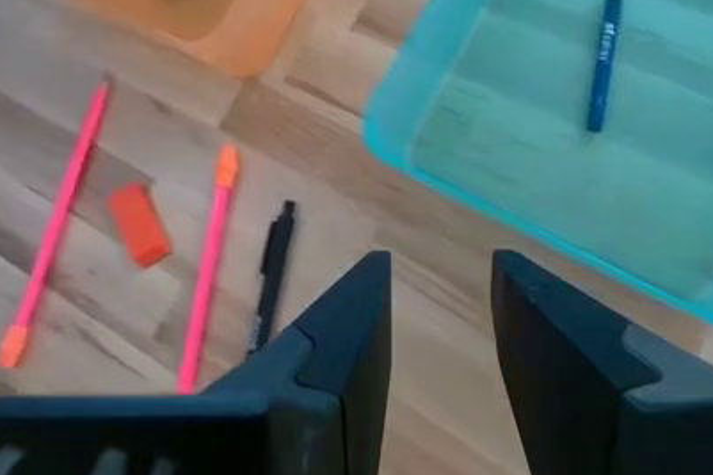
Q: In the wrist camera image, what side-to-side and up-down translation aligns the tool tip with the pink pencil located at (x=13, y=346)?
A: 23.6 cm left / 15.7 cm down.
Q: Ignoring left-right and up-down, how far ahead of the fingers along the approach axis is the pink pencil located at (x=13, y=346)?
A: 18.4 cm.
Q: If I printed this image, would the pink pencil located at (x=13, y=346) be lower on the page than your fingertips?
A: Yes.
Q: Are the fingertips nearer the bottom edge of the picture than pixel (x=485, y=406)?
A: No.
